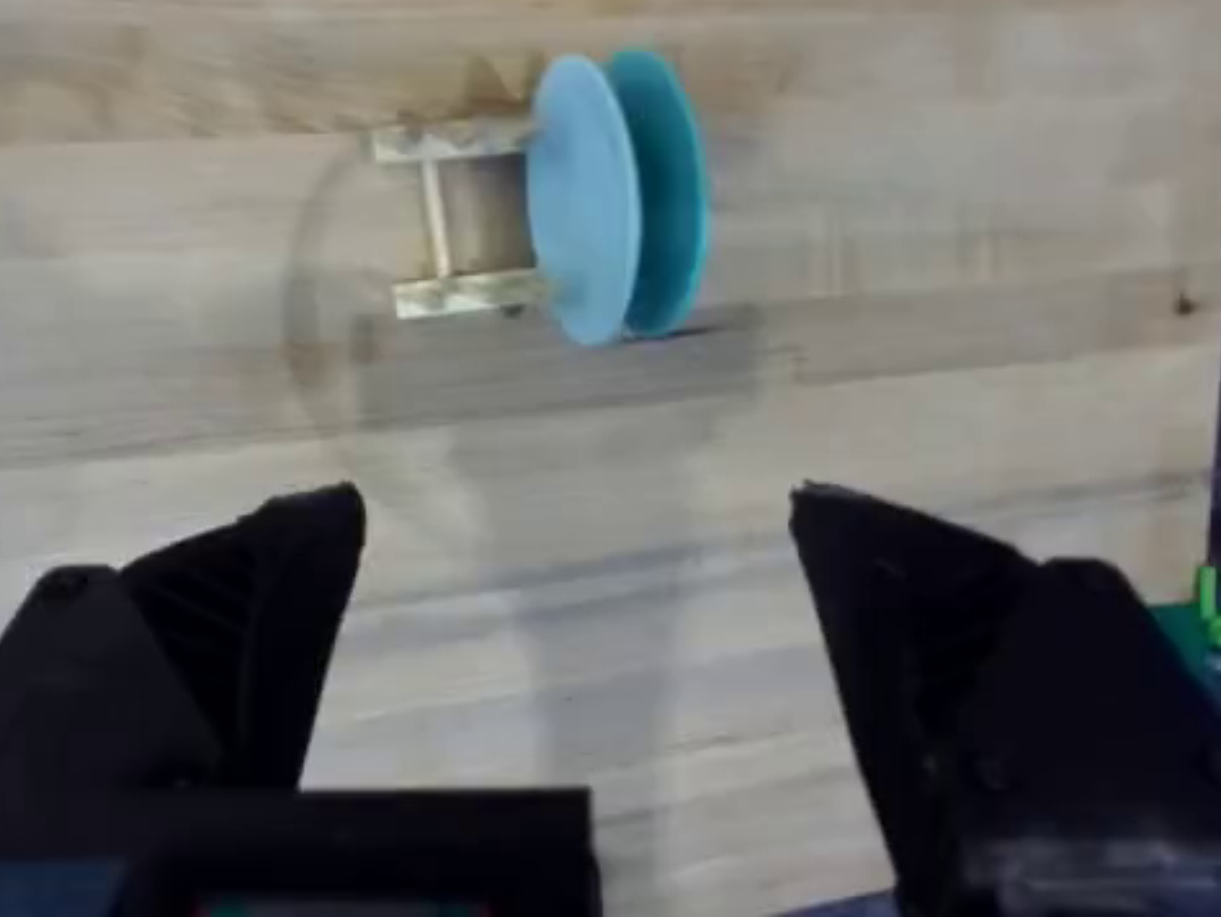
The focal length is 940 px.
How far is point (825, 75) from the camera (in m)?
0.46
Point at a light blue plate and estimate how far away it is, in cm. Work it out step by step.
Position in the image: (580, 158)
Endpoints: (572, 55), (594, 342)
Span in the image = √((594 − 572)² + (342 − 55)²) = 288 px
Actual span ≈ 11.0 cm
Depth = focal length × actual span ÷ span in the image = 940 × 11.0 ÷ 288 = 35.9 cm
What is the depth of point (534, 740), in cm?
49.4
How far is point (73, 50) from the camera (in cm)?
38.7
